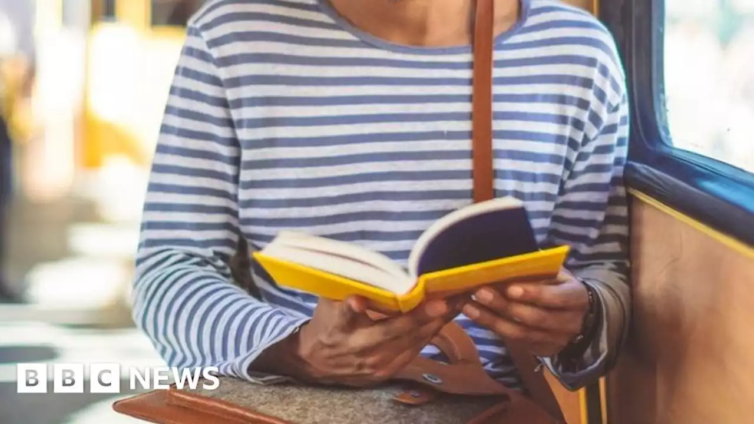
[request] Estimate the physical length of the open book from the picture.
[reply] 0.27 metres
